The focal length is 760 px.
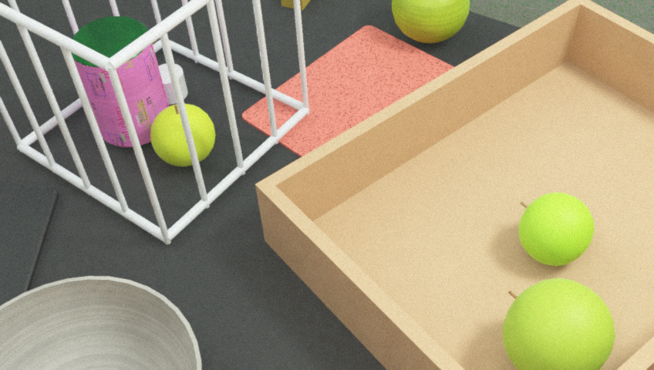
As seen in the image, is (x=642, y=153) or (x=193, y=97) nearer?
(x=642, y=153)

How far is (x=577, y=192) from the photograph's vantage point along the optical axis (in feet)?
2.269

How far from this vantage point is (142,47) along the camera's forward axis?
54.0cm

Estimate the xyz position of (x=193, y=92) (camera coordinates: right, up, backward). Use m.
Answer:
(-0.142, 0.098, -0.813)

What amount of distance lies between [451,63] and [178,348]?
0.440m

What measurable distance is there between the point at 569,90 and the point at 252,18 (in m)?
0.370

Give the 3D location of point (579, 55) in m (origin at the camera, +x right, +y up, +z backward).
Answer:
(0.264, 0.136, -0.798)

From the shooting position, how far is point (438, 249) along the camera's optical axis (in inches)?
25.81

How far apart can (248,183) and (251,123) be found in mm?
80

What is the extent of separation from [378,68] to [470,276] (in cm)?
28.3

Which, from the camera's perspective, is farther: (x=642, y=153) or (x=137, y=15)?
(x=137, y=15)

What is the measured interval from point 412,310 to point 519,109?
26.5cm

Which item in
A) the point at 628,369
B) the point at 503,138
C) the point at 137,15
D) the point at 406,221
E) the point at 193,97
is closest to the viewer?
the point at 628,369

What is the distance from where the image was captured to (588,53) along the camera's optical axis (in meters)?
0.786

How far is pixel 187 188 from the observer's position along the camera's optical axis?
72.1cm

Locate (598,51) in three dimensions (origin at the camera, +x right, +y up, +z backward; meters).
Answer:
(0.276, 0.136, -0.775)

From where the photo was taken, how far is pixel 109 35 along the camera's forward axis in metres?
0.700

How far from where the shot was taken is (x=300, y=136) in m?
0.758

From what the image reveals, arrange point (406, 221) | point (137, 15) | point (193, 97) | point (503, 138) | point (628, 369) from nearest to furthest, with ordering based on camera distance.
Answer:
point (628, 369), point (406, 221), point (503, 138), point (193, 97), point (137, 15)

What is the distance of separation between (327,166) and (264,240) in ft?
0.292

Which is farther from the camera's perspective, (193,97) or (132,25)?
(193,97)

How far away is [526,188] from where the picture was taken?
69.8 cm

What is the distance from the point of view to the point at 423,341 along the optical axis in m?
0.515
